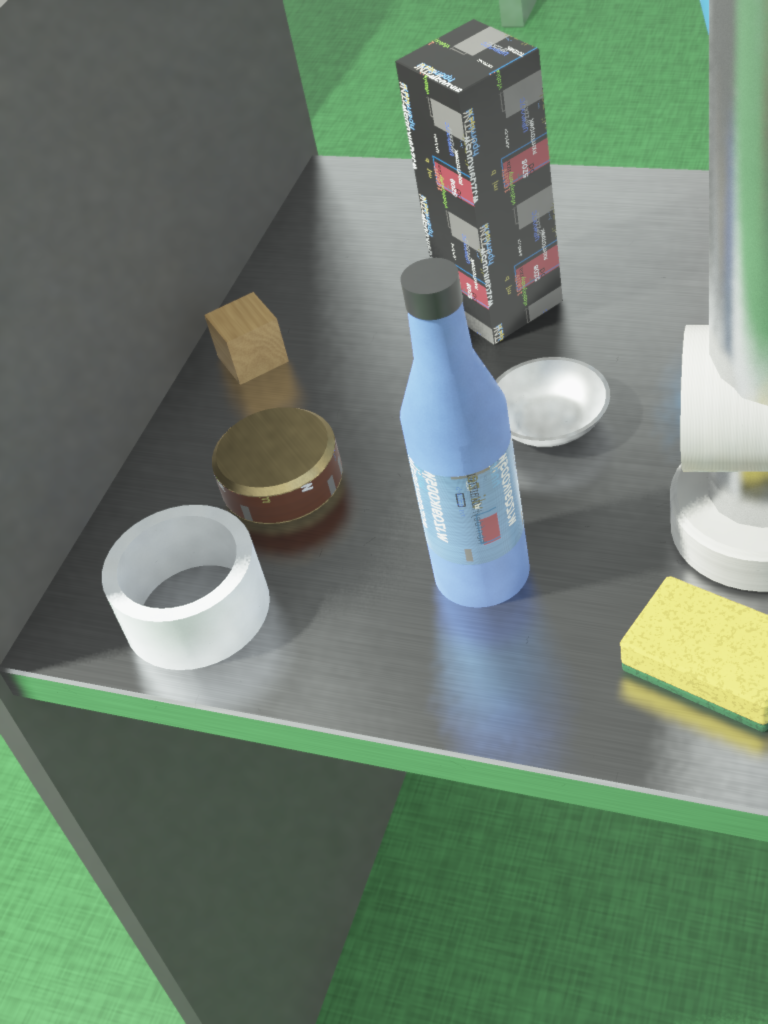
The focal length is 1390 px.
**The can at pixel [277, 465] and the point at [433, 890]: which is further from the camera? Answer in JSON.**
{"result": "point at [433, 890]"}

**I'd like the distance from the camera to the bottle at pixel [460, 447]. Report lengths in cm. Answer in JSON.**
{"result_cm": 75.6}

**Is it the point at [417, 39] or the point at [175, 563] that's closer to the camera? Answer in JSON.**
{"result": "point at [175, 563]"}

